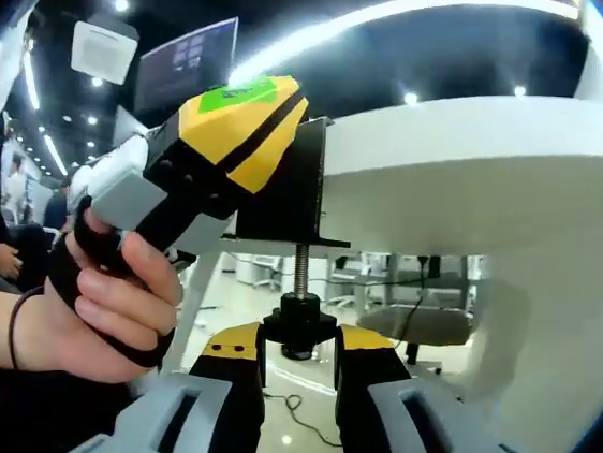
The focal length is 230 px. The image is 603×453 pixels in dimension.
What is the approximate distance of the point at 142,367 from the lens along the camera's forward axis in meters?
0.090

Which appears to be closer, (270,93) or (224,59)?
(270,93)

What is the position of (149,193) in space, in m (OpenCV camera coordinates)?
(-0.063, -0.013, 0.078)

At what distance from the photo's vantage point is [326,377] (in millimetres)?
1067

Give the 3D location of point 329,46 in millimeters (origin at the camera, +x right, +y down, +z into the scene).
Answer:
(337, -2115, 2037)

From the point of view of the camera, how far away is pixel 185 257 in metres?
0.124

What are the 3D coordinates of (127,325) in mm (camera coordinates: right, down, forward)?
(-89, 52, 82)

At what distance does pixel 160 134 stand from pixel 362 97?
11.233ft

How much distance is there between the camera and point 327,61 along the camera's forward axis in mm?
2288

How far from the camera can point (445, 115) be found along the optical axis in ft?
0.202

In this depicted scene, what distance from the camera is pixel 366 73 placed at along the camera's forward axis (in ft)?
7.773

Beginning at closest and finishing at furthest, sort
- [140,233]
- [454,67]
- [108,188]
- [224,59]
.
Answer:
[108,188]
[140,233]
[224,59]
[454,67]

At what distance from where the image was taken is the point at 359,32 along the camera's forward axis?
1.755 m

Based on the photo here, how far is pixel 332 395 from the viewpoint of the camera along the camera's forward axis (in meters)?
0.871

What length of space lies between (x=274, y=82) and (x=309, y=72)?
314.3 cm

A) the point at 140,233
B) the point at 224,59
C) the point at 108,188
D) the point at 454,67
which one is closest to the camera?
the point at 108,188

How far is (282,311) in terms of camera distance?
0.110 metres

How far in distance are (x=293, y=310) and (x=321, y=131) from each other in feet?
0.283

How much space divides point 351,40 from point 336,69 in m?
0.524

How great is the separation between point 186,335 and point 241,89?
0.699 meters

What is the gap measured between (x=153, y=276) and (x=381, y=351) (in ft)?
0.350

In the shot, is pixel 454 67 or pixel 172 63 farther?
pixel 454 67

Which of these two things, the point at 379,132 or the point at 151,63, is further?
the point at 151,63
